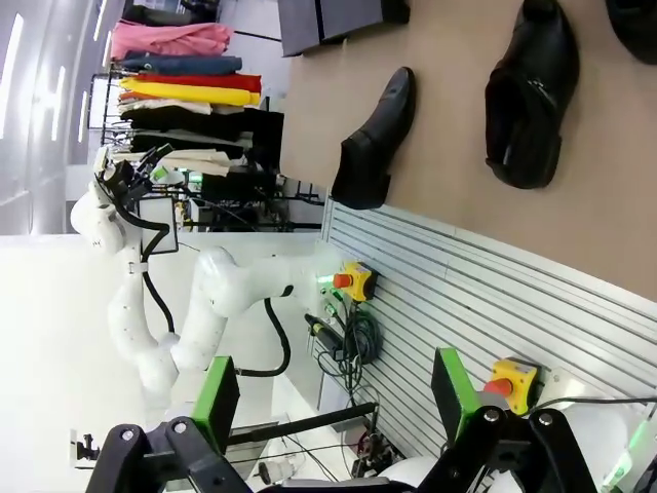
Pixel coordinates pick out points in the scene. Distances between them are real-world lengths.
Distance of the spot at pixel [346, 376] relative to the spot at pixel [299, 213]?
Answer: 82.1 inches
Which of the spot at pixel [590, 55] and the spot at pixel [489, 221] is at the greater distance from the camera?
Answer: The spot at pixel [489, 221]
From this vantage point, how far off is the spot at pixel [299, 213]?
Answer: 117.3 inches
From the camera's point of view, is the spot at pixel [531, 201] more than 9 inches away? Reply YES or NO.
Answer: YES
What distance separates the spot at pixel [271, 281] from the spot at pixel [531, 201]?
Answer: 26.8 inches
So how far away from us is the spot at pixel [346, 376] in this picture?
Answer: 40.6 inches
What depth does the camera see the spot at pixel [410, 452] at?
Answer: 32.8 inches
